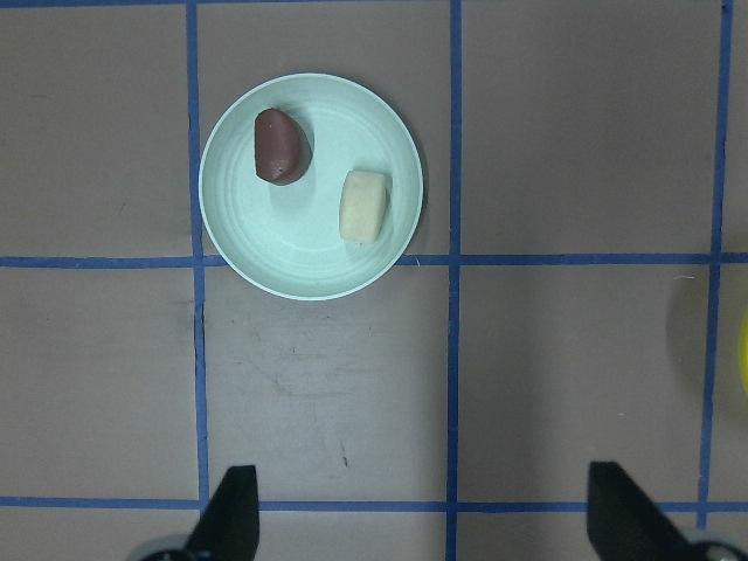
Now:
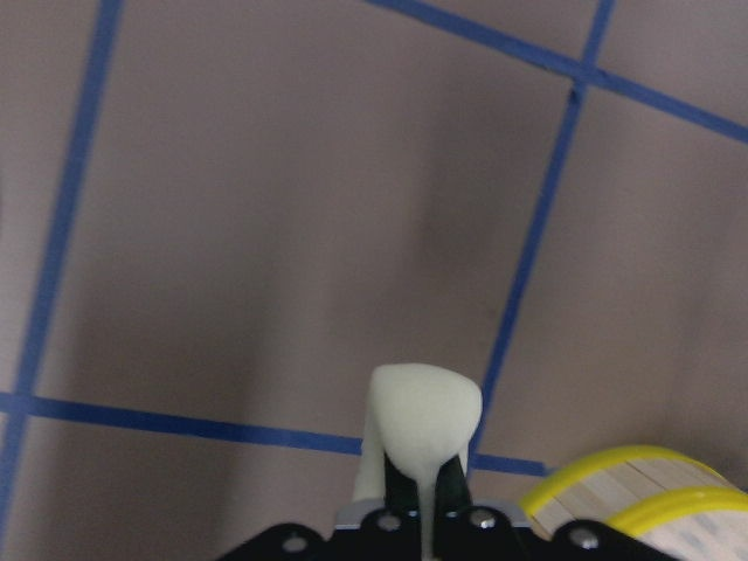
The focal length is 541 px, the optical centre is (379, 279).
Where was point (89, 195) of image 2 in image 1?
[465, 146]
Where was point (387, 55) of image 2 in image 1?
[601, 25]
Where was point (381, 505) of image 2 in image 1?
on the gripper
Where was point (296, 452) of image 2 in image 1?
[602, 267]
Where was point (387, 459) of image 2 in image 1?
on the gripper
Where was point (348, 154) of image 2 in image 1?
[593, 86]
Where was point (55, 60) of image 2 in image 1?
[438, 84]
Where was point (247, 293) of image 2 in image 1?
[554, 178]
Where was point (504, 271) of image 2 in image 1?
[708, 129]
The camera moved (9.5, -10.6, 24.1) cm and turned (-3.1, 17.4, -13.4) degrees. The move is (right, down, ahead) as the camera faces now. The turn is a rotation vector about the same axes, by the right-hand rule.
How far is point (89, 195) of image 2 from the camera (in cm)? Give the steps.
Same point in image 1: (465, 146)
Lens distortion: small
With the camera's turn undone = (465, 146) rotated by (3.1, -17.4, 13.4) degrees = (333, 121)
Parallax in x = 333 - 89 = 244 px
Pixels from centre = 333 - 379 = -46 px
Depth = (focal length * move right - pixels from centre * move ahead) / parallax = (541 * 9.5 - (-46) * 24.1) / 244 = (5139.5 - (-1108.6)) / 244 = 6248.1 / 244 = 25.6 cm
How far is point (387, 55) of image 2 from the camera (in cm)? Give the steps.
Same point in image 1: (601, 25)
Lens distortion: small
With the camera's turn undone = (601, 25) rotated by (3.1, -17.4, 13.4) degrees = (481, 49)
Parallax in x = 481 - 387 = 94 px
Pixels from centre = 481 - 379 = 102 px
Depth = (focal length * move right - pixels from centre * move ahead) / parallax = (541 * 9.5 - 102 * 24.1) / 94 = (5139.5 - 2458.2) / 94 = 2681.3 / 94 = 28.5 cm
